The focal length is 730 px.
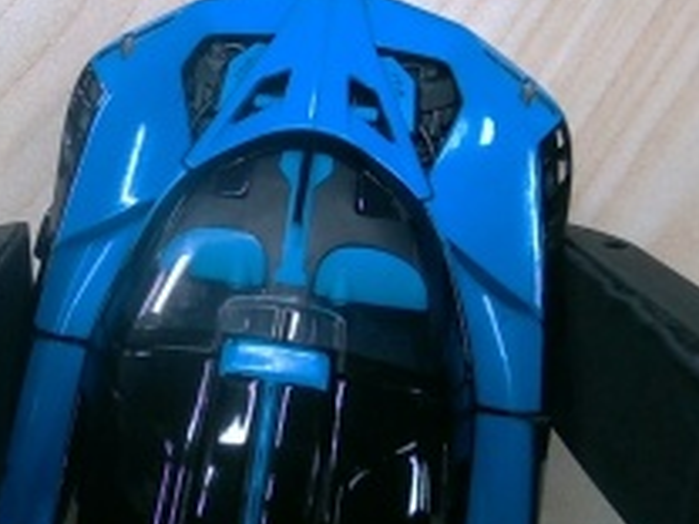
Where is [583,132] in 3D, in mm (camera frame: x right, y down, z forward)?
(37, -21, 128)

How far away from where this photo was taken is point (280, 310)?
0.08 meters

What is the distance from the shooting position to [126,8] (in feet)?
0.41

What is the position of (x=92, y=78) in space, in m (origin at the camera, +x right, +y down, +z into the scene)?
(-0.031, -0.022, 0.083)

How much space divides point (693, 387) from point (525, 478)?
0.02m

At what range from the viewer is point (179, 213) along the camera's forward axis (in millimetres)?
79

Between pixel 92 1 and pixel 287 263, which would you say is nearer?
pixel 287 263

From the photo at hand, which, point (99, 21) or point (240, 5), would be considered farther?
point (99, 21)

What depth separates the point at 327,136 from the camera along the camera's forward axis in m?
0.08

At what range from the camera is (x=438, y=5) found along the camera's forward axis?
0.13 metres

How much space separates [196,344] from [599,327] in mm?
43

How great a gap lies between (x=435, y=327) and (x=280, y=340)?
0.02m

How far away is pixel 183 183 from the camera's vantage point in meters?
0.08

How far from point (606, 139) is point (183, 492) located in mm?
91

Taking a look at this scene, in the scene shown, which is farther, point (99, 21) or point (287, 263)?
point (99, 21)

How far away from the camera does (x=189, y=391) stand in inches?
2.89

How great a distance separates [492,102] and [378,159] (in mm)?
17

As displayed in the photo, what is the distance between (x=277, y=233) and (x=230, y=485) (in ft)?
0.09

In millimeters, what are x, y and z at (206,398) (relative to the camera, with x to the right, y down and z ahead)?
(-15, 14, 73)

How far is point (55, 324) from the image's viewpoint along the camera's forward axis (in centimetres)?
7.6

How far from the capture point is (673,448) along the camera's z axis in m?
0.07
